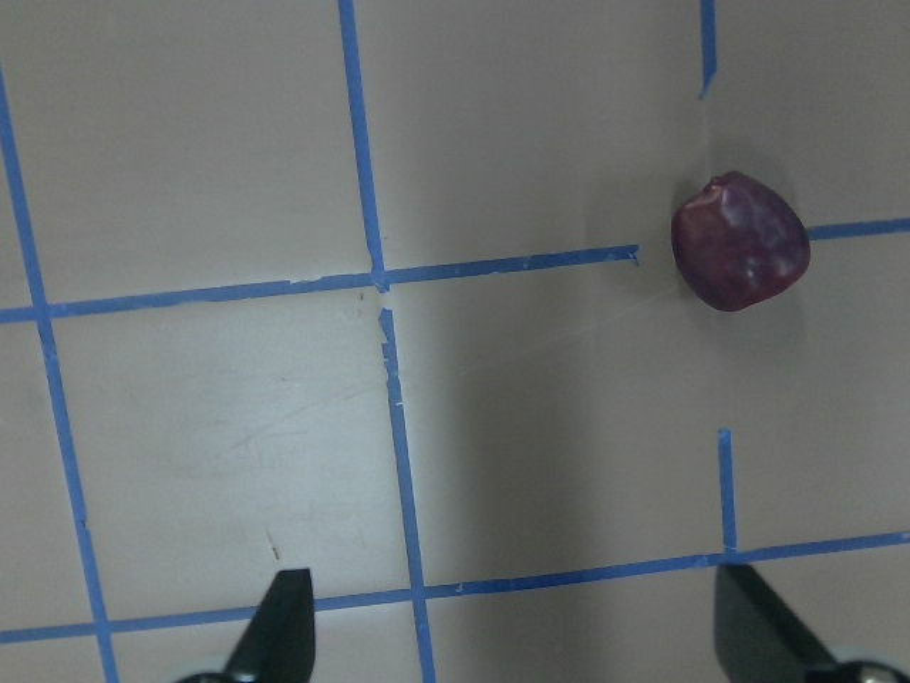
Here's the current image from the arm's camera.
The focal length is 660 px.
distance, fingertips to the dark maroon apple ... 33 cm
